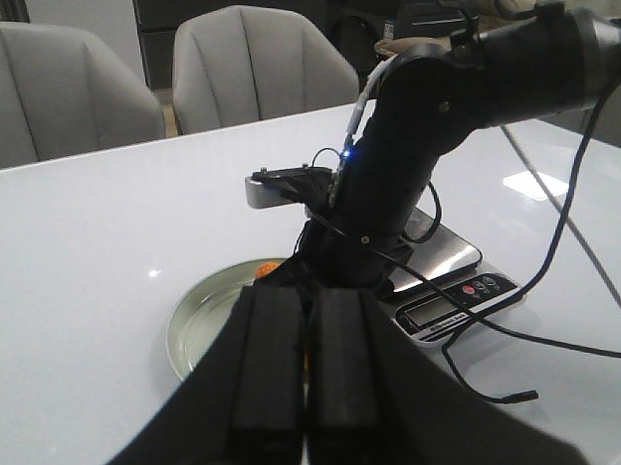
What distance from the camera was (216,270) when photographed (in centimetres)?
56.3

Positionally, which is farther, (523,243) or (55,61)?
(55,61)

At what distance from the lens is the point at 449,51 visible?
0.985 ft

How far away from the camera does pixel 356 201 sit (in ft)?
1.13

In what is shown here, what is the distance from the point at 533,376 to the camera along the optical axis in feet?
1.45

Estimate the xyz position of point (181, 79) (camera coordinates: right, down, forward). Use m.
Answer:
(-0.291, -0.345, 1.091)

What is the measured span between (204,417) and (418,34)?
2.20 metres

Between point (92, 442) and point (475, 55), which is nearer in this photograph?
point (475, 55)

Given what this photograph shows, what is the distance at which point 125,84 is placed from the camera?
1.03 m

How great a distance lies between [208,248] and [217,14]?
2.717 ft

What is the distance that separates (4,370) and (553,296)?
1.775 feet

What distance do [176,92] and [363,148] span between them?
85.9 centimetres

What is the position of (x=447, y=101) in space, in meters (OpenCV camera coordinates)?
(0.083, -0.079, 0.294)

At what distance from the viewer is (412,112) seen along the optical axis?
0.30 meters

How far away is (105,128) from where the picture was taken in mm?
1054

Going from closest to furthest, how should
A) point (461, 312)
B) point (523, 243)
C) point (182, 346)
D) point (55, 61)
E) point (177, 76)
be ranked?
point (182, 346) → point (461, 312) → point (523, 243) → point (55, 61) → point (177, 76)

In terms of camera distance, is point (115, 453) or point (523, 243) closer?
point (115, 453)

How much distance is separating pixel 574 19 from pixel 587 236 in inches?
16.48

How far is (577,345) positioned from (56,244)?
589mm

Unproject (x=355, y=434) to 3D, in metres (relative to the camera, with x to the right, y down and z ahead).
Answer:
(0.007, 0.032, 0.080)

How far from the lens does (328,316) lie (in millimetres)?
105

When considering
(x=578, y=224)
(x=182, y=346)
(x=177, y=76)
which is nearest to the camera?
(x=182, y=346)

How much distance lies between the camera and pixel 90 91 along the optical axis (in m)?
1.03
